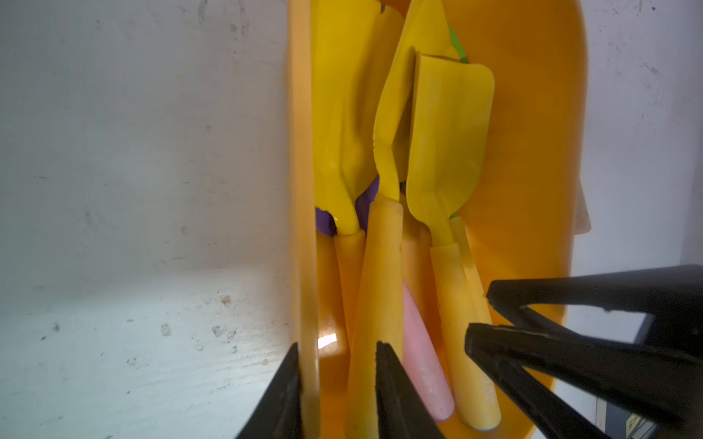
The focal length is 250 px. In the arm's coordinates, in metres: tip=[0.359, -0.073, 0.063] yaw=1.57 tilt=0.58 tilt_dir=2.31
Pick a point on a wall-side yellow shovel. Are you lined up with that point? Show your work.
Wall-side yellow shovel: at (452, 101)
Spot straight below the gripper: (305, 299)
Offset right in the picture ≈ 0.081 m
Offset up in the picture ≈ 0.108 m
Picture right, in the arm's axes = (cos(yaw), sin(yaw)) = (cos(1.57), sin(1.57)) = (0.001, 1.000)
Picture up, in the arm's axes = (-sin(yaw), cos(yaw)) = (-1.000, 0.001)
Move = offset right × picture right + offset up × picture up = 0.081 × (0.001, 1.000) + 0.108 × (-1.000, 0.001) = (-0.108, 0.081) m
New position = tip + move = (0.359, -0.073) + (-0.108, 0.081) = (0.251, 0.008) m
Length of the move = √((-0.108)² + 0.081²) = 0.135 m
Lined up (within 0.02 m)? 0.135 ≥ 0.02, so no
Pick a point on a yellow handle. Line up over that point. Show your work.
Yellow handle: at (379, 304)
Spot straight below the gripper: (305, 299)
Offset right in the picture ≈ 0.026 m
Offset up in the picture ≈ 0.007 m (measured in the arm's xy plane; from this camera angle, the point appears below the landing spot)
Picture right, in the arm's axes = (cos(yaw), sin(yaw)) = (cos(1.57), sin(1.57)) = (0.001, 1.000)
Picture up, in the arm's axes = (-sin(yaw), cos(yaw)) = (-1.000, 0.001)
Move = offset right × picture right + offset up × picture up = 0.026 × (0.001, 1.000) + 0.007 × (-1.000, 0.001) = (-0.007, 0.026) m
New position = tip + move = (0.359, -0.073) + (-0.007, 0.026) = (0.352, -0.047) m
Length of the move = √((-0.007)² + 0.026²) = 0.027 m
Lined up before moving (within 0.02 m)? 0.027 ≥ 0.02, so no
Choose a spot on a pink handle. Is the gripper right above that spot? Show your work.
Pink handle: at (421, 361)
Spot straight below the gripper: (305, 299)
Offset right in the picture ≈ 0.061 m
Offset up in the picture ≈ -0.036 m
Picture right, in the arm's axes = (cos(yaw), sin(yaw)) = (cos(1.57), sin(1.57)) = (0.001, 1.000)
Picture up, in the arm's axes = (-sin(yaw), cos(yaw)) = (-1.000, 0.001)
Move = offset right × picture right + offset up × picture up = 0.061 × (0.001, 1.000) + (-0.036) × (-1.000, 0.001) = (0.036, 0.061) m
New position = tip + move = (0.359, -0.073) + (0.036, 0.061) = (0.395, -0.012) m
Length of the move = √(0.036² + 0.061²) = 0.071 m
Lined up (within 0.02 m)? 0.071 ≥ 0.02, so no
